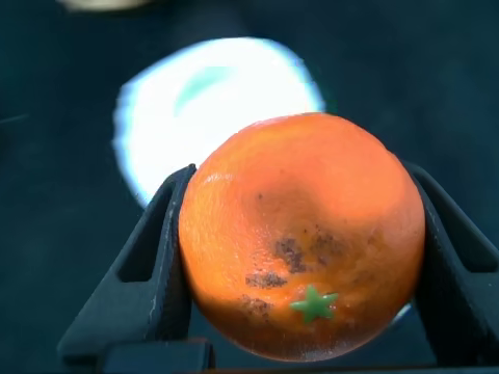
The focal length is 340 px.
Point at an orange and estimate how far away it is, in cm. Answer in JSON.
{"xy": [303, 212], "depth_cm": 7.5}
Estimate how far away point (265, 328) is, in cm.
7.8
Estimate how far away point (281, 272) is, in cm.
7.4
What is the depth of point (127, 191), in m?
0.18
